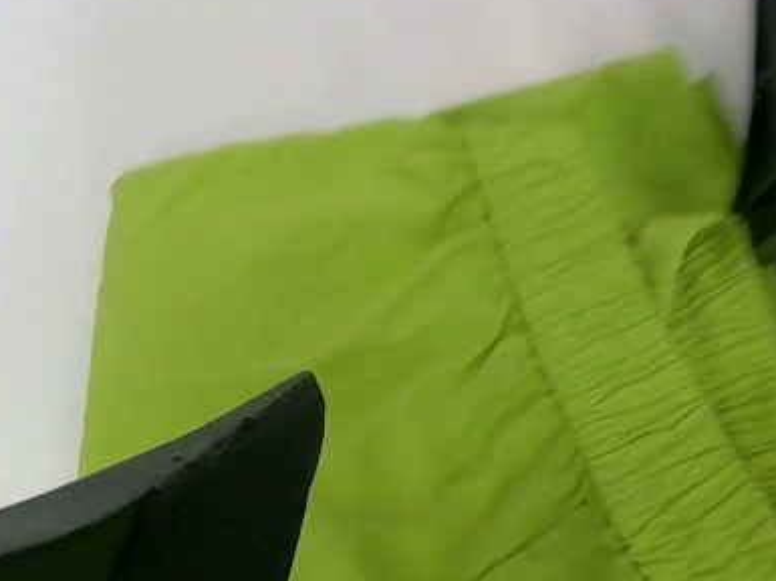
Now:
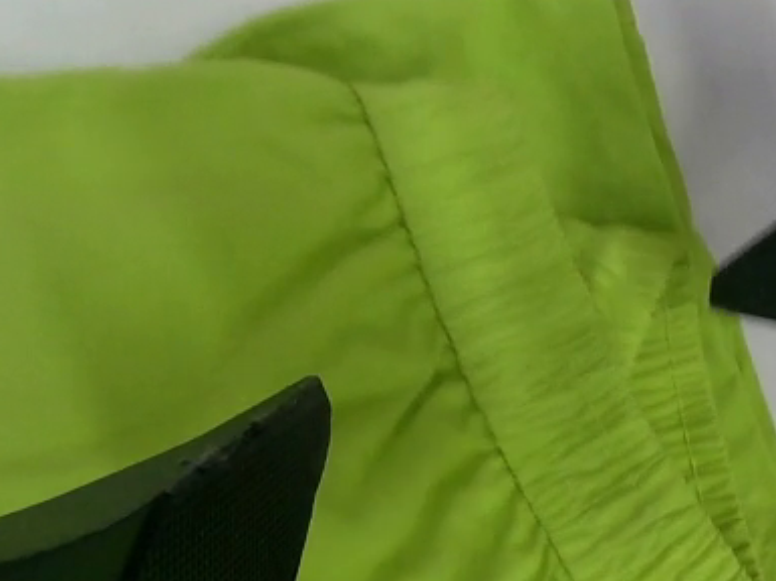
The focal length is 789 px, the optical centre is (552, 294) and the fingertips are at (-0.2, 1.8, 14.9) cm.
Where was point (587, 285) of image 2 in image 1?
[633, 251]
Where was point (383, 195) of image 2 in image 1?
[474, 196]
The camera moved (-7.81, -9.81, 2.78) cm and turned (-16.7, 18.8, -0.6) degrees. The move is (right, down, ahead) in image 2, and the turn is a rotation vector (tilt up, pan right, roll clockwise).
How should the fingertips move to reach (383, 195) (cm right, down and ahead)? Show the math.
In image 1: (474, 196)
Lens distortion: small
Without the rotation = (474, 196) rotated by (16.7, -18.8, 0.6) degrees = (173, -82)
Shift in y = -82 - 195 = -277 px
Pixels from centre = -82 - 294 = -376 px
Depth = (focal length * move down - pixels from centre * move ahead) / shift = (789 * (-9.81) - (-376) * 2.78) / (-277) = (-7740.09 - (-1045.28)) / (-277) = -6694.81 / (-277) = 24.2 cm
Right of the camera = (x - centre x) * depth / focal length = (383 - 552) * 24.2 / 789 = -5.2 cm
Down from the camera = (y - centre y) * depth / focal length = (195 - 294) * 24.2 / 789 = -3.0 cm
From the fingertips = (right, down, depth) - fingertips = (-5.2, -3.0, 24.2) - (-0.2, 1.8, 14.9) = (-5.0, -4.8, 9.3) cm
Between the fingers? no
